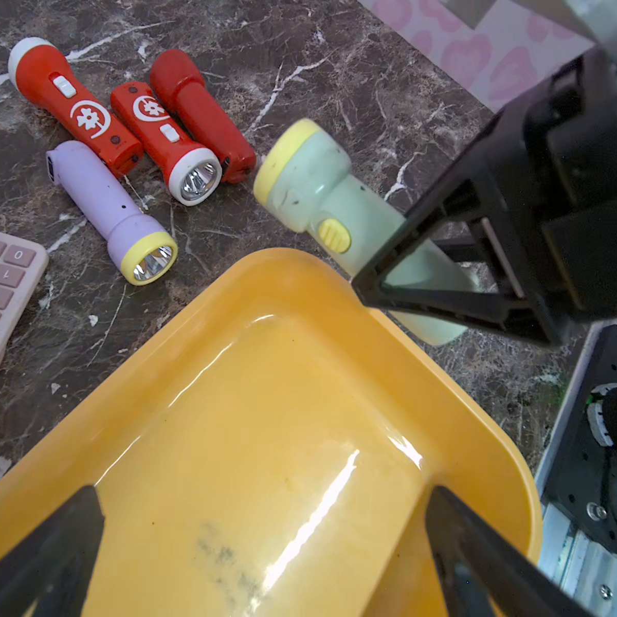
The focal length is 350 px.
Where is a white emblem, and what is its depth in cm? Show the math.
Position in the image: (93, 116)
Opposite edges: (77, 102), (105, 130)
Apparent span = sqrt((105 - 77)^2 + (130 - 102)^2) = 40 px
True span: about 3.2 cm
Depth = focal length * true span / apparent span = 350 * 3.2 / 40 = 28.0 cm
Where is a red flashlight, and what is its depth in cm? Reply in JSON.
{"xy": [42, 75], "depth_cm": 28.4}
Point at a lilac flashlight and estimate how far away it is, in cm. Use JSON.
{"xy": [141, 245], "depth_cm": 24.5}
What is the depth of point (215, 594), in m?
0.223
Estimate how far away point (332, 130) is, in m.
0.379
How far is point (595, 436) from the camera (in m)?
0.305
